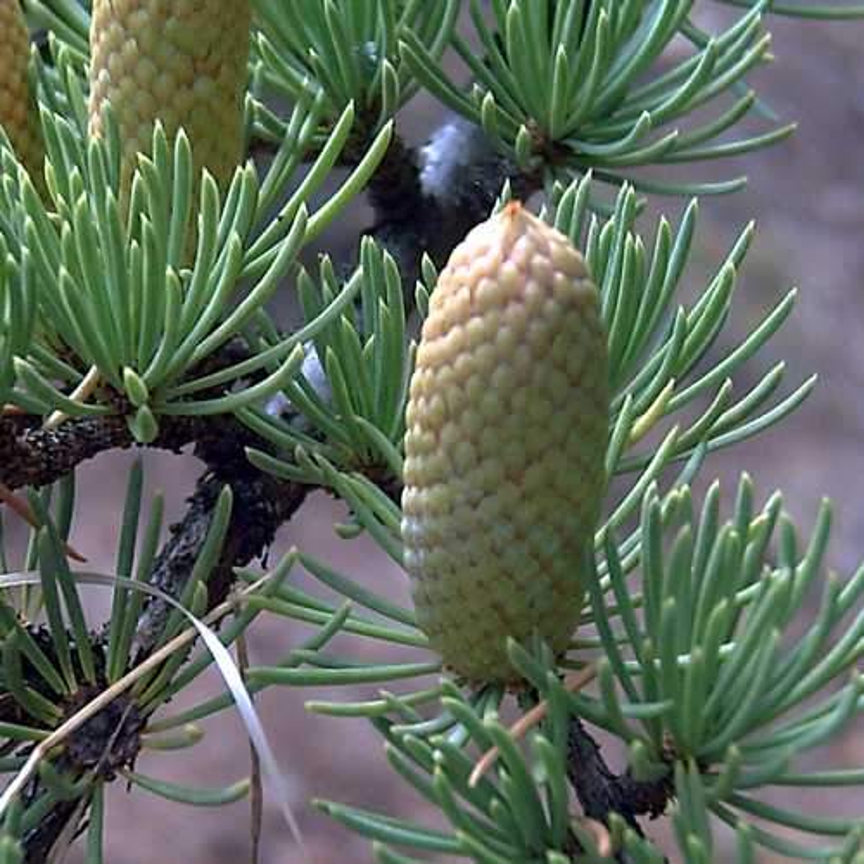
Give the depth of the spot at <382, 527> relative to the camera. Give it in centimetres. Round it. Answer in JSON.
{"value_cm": 20}
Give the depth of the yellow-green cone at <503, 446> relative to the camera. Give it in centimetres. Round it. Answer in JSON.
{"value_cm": 18}
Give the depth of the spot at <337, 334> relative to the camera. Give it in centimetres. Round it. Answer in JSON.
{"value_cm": 22}
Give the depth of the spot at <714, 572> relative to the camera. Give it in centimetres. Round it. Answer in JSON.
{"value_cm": 18}
